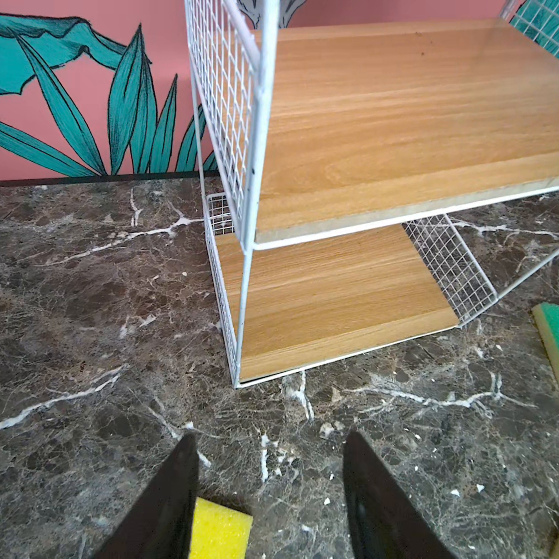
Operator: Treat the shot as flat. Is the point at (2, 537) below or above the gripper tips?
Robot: The point at (2, 537) appears below the gripper tips in the shot.
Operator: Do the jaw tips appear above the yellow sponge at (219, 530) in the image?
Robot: Yes.
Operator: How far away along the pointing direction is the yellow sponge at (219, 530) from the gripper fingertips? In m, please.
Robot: Roughly 0.086 meters ahead of the tips.
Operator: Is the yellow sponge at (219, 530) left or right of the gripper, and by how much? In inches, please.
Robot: 1.6 inches left, more or less.
